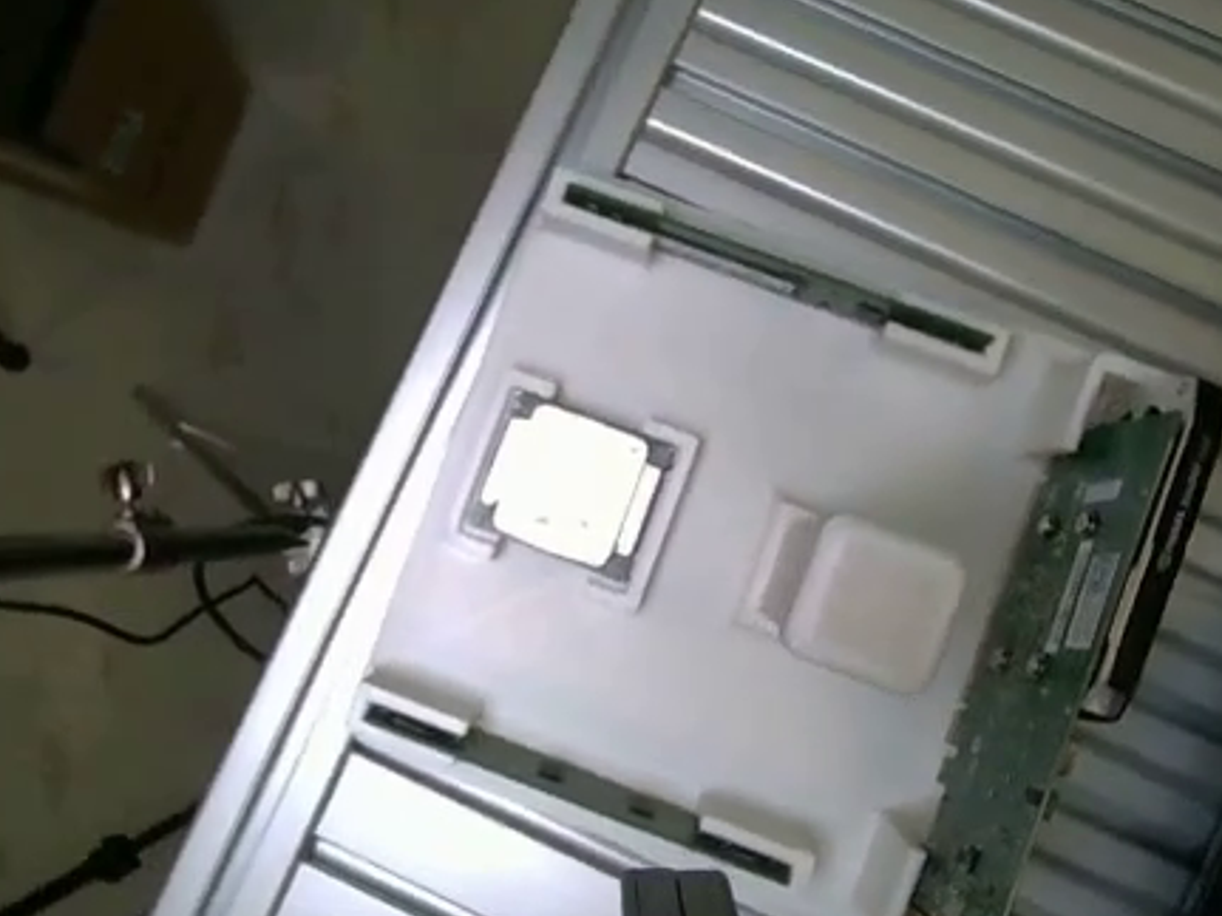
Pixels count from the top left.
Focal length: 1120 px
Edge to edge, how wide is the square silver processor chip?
5.3 cm
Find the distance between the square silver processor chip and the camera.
34.1 cm
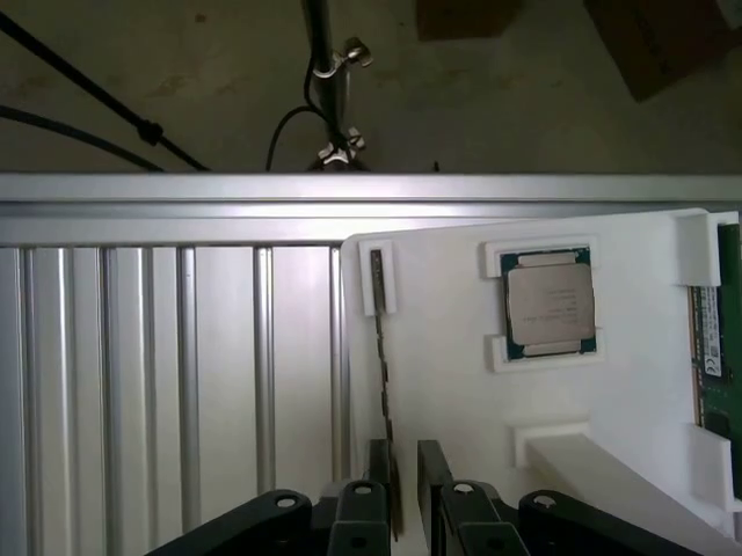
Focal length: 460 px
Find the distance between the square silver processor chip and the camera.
22.2 cm
